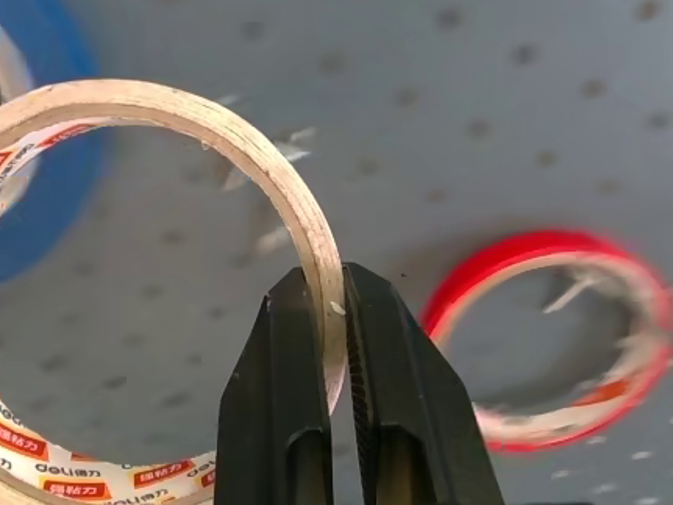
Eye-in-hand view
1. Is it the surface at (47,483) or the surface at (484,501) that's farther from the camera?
surface at (47,483)
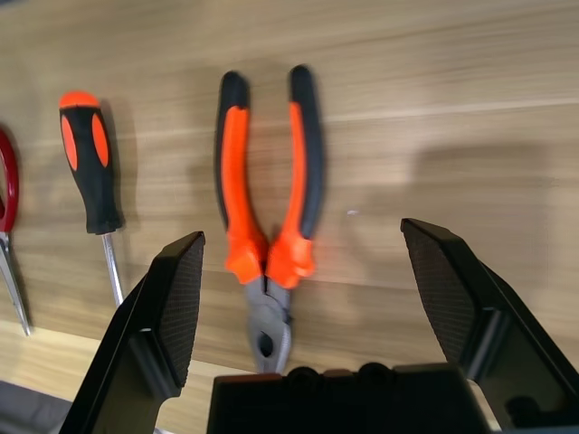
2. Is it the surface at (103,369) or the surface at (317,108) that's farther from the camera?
surface at (317,108)
